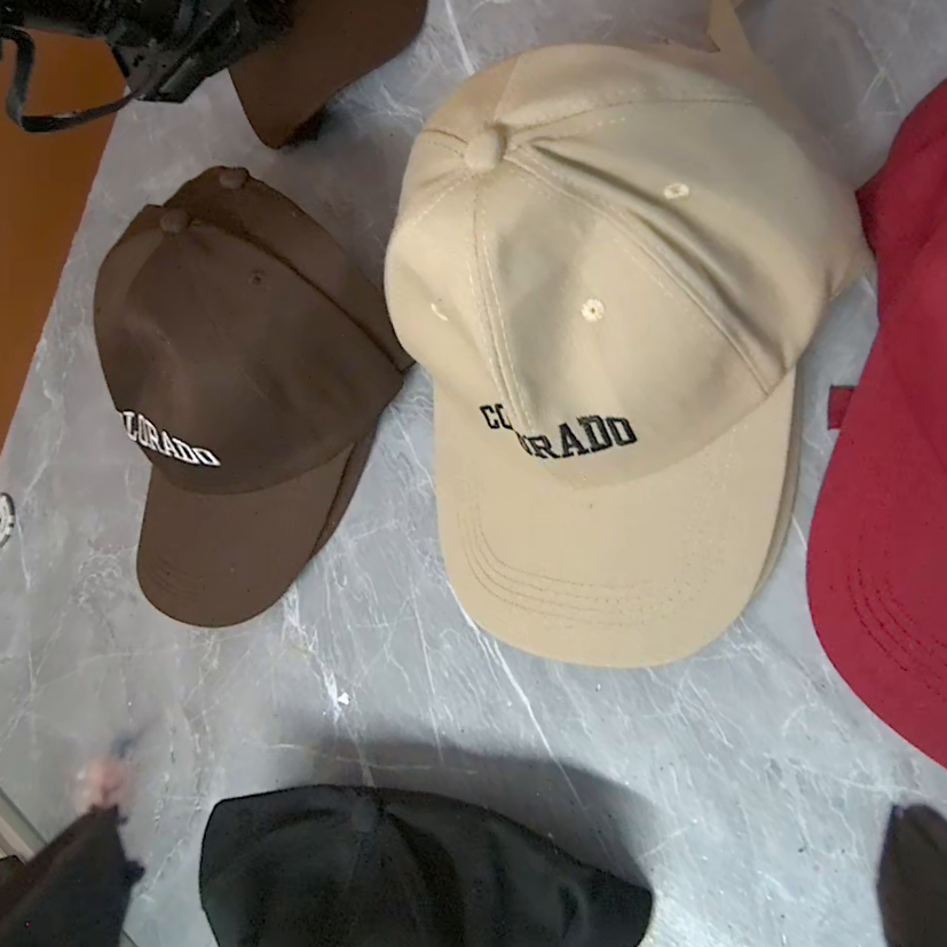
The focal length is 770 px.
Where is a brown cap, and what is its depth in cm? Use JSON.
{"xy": [257, 364], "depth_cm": 38.6}
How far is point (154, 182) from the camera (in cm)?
59.6
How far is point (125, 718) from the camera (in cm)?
51.9
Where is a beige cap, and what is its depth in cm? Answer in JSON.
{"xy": [631, 241], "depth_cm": 28.1}
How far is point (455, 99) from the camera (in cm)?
30.8
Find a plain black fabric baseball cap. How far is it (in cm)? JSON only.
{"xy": [417, 937], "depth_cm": 31.7}
